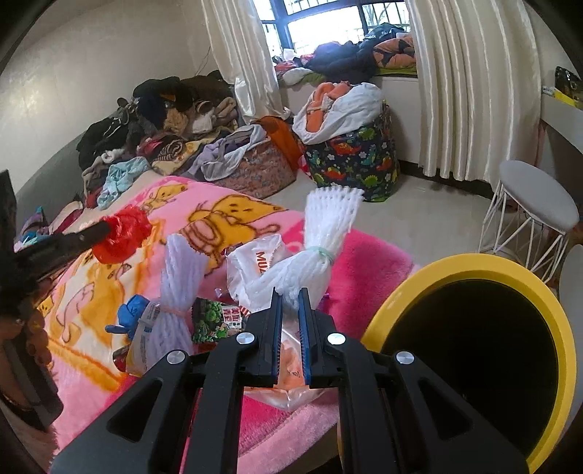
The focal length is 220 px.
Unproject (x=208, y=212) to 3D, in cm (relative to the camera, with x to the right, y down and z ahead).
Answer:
(-15.5, -5.2, 40.5)

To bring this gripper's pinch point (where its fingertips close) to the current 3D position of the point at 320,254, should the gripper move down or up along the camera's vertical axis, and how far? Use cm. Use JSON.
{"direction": "up", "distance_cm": 2.6}

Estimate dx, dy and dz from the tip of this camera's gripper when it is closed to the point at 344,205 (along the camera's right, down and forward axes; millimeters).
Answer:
(45, -65, 57)

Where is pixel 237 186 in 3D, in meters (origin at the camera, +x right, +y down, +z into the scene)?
(-0.319, -0.319, 1.297)

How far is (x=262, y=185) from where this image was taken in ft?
4.462

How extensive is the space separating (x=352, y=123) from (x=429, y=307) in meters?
0.898

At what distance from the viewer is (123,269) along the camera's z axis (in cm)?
35.4

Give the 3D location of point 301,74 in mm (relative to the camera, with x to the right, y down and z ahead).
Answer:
(81, -1162, 1264)

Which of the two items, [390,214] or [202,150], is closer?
[390,214]

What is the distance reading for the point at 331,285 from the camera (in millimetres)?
242

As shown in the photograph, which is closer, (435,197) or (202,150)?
(435,197)

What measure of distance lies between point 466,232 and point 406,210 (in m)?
0.346

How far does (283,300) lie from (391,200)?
1173mm

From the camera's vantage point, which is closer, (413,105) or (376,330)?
(376,330)

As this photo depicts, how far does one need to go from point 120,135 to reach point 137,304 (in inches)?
64.69

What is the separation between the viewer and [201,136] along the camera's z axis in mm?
1471

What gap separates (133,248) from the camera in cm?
17.8

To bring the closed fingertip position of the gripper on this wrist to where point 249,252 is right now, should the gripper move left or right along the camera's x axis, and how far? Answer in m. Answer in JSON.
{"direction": "left", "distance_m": 0.040}

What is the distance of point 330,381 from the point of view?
6.4 cm

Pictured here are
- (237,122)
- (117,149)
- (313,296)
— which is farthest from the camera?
(237,122)

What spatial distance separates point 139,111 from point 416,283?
1.852 m

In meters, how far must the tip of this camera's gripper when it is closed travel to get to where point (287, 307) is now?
0.008

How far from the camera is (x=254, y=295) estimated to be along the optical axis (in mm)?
135

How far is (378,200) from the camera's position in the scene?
3.708 feet

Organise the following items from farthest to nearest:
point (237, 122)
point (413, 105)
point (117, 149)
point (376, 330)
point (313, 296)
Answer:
point (237, 122)
point (117, 149)
point (413, 105)
point (376, 330)
point (313, 296)

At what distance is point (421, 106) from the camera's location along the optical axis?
82.2 cm

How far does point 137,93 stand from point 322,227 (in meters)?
1.895
